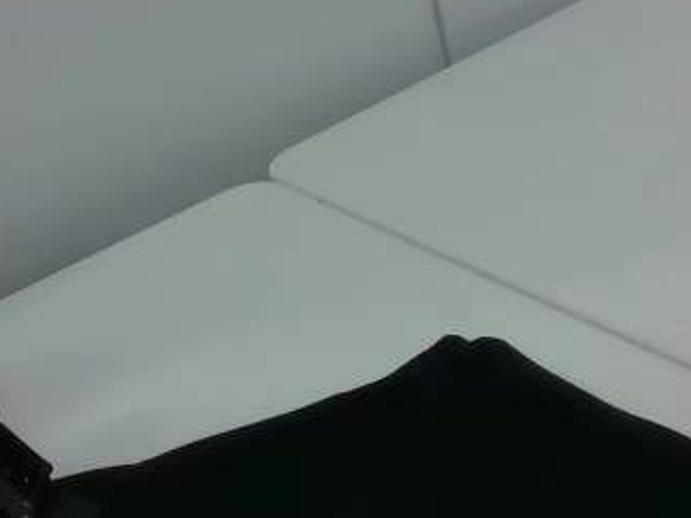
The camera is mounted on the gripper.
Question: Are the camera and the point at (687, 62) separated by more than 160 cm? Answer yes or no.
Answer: no

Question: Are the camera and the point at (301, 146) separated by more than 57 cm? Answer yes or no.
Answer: yes

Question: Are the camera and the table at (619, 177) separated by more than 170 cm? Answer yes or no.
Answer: no

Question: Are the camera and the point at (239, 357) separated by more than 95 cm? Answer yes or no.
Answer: no

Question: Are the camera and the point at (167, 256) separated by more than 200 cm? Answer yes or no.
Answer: no

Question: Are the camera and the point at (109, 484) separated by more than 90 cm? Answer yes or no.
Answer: no

